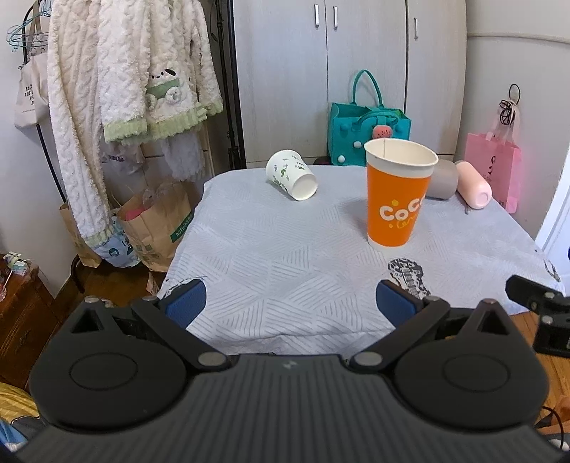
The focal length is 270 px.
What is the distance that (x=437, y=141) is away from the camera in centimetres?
111.6

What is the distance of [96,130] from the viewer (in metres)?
0.652

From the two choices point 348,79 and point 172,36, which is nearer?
point 172,36

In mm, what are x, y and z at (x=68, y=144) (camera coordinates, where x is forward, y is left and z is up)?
(563, 658, 223)

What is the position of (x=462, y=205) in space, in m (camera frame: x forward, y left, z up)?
(0.436, -0.339, 0.027)

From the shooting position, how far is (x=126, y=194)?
1.232m

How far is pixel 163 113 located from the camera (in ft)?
2.077

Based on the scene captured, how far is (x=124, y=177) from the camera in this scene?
46.03 inches

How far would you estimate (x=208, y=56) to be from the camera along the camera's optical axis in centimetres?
79.1

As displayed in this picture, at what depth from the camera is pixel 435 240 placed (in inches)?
13.90

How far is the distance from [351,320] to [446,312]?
0.606 feet

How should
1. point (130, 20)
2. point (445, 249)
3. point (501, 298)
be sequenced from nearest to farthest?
1. point (501, 298)
2. point (445, 249)
3. point (130, 20)

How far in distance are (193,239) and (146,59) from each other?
0.497 meters

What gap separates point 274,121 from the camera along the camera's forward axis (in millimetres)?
1005

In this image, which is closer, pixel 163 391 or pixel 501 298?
pixel 163 391

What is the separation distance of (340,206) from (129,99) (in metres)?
0.525

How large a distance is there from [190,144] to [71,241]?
873 mm

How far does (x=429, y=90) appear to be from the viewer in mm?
967

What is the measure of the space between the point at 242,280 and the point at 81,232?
0.740m

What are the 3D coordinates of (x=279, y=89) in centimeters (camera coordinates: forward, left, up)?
(93.4, 3.4, 49.6)

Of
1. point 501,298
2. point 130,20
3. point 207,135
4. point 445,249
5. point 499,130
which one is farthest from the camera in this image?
point 207,135

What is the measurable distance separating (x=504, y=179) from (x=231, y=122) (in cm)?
116.4

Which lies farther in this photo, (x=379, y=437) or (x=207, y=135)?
(x=207, y=135)
